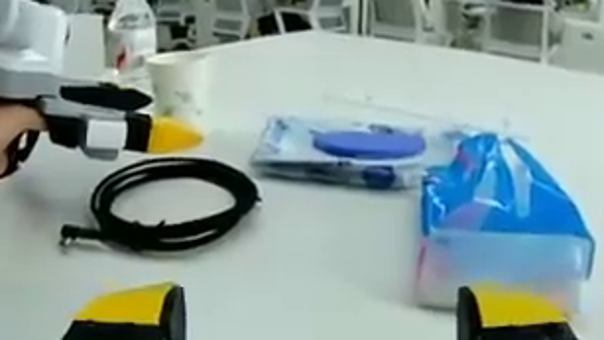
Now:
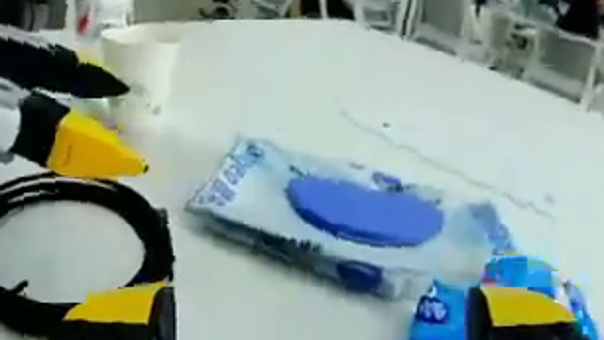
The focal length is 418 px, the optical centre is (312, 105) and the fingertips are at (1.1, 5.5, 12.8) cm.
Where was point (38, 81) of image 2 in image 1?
[123, 105]
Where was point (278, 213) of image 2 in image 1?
[313, 153]
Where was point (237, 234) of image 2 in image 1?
[289, 172]
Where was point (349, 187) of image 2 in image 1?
[355, 134]
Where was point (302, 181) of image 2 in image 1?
[321, 136]
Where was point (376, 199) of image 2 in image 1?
[376, 137]
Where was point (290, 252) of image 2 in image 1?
[330, 172]
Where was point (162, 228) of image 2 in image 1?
[241, 177]
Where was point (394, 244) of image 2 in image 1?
[396, 156]
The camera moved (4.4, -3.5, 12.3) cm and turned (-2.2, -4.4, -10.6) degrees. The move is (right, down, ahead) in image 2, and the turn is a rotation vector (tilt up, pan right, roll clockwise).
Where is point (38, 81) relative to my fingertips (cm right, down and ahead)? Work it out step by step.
Same point in image 1: (123, 105)
Lens distortion: too large to triangulate
Estimated depth ≈ 22.9 cm
Right of the camera ≈ -17.9 cm
Down from the camera ≈ -1.6 cm
Offset = (right, down, depth) − fingertips = (-17.9, -1.6, 22.9) − (1.1, 5.5, 12.8) = (-19.0, -7.1, 10.1) cm
Between the fingers? no
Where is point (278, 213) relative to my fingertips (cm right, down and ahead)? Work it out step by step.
Same point in image 1: (313, 153)
Lens distortion: small
Without the rotation = (313, 153) rotated by (2.2, 4.4, 10.6) degrees = (338, 139)
Disparity in y = 139 − 213 = -74 px
Pixels from centre = 139 − 105 = 34 px
Depth = (focal length × move down − pixels from centre × move ahead) ÷ disparity = (418 × (-3.5) − 34 × 12.3) ÷ (-74) = (-1463 − 418.2) ÷ (-74) = -1881.2 ÷ (-74) = 25.4 cm
Right of the camera = (x − centre x) × depth ÷ focal length = (278 − 312) × 25.4 ÷ 418 = -2.1 cm
Down from the camera = (y − centre y) × depth ÷ focal length = (213 − 105) × 25.4 ÷ 418 = 6.6 cm
Offset = (right, down, depth) − fingertips = (-2.1, 6.6, 25.4) − (1.1, 5.5, 12.8) = (-3.2, 1.1, 12.6) cm
Between the fingers? no
